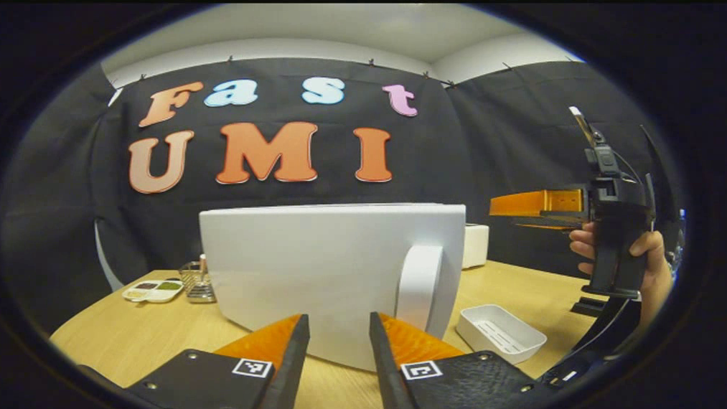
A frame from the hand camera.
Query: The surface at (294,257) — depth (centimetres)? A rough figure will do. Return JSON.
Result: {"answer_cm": 22}
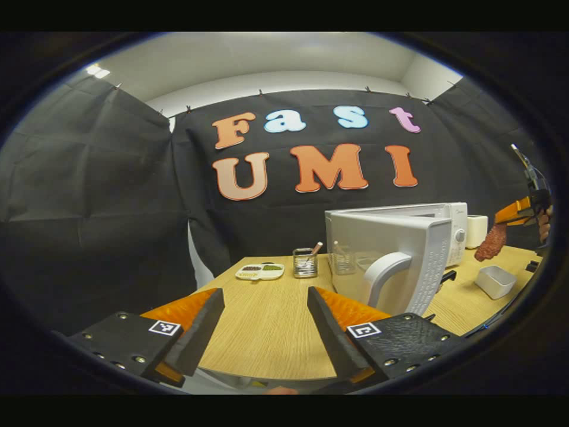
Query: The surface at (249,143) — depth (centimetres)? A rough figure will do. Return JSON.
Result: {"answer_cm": 101}
